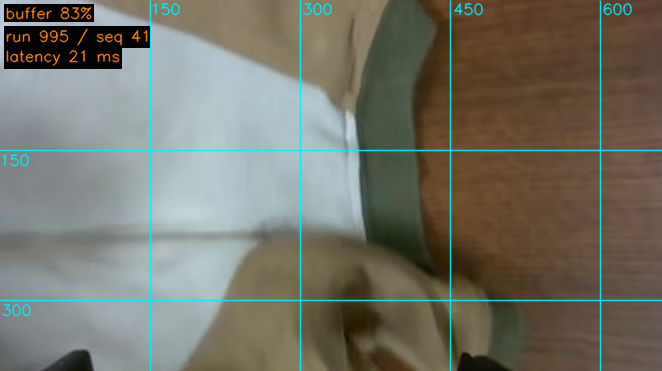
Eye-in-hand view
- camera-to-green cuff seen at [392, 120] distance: 153mm
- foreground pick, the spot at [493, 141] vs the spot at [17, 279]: the spot at [493, 141]
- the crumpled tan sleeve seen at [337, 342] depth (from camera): 150mm
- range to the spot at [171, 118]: 165mm
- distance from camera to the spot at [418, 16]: 147mm
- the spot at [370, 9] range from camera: 150mm
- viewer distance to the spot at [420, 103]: 152mm
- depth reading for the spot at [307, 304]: 149mm
